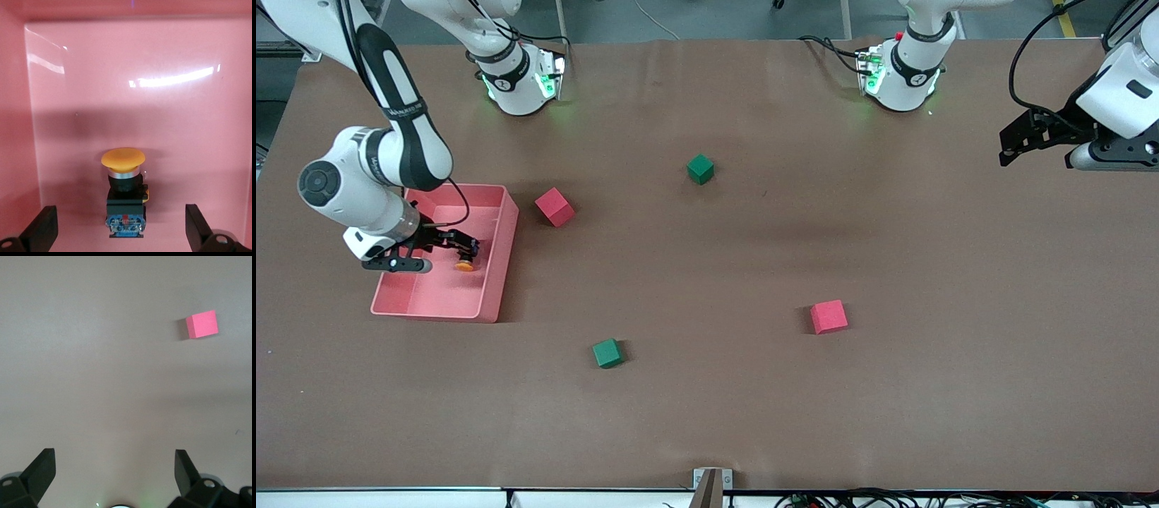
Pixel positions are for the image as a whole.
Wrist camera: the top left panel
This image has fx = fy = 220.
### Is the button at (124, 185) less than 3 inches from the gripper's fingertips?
Yes.

